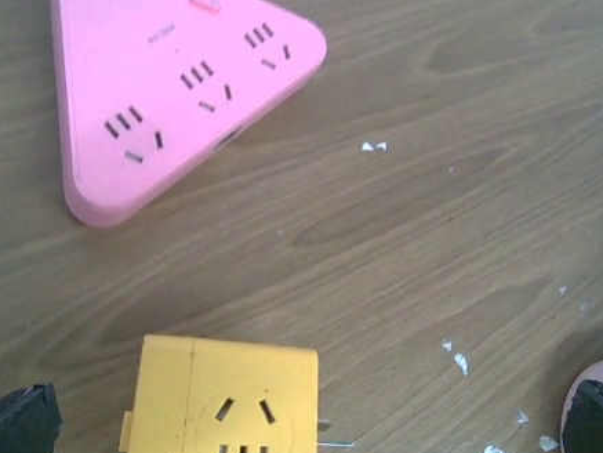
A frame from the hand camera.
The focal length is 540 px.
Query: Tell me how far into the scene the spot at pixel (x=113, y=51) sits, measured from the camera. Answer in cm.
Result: Roughly 23.1 centimeters from the viewpoint.
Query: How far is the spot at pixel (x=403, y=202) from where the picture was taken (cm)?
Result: The spot at pixel (x=403, y=202) sits about 29.6 centimeters away.
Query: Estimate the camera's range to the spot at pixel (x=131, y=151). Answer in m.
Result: 0.223 meters.
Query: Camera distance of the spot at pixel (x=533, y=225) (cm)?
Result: Depth: 31.7 centimeters.
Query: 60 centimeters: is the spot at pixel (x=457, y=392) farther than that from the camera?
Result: no
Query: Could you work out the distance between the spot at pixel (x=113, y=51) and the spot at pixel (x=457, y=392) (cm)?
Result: I get 22.2 centimeters.
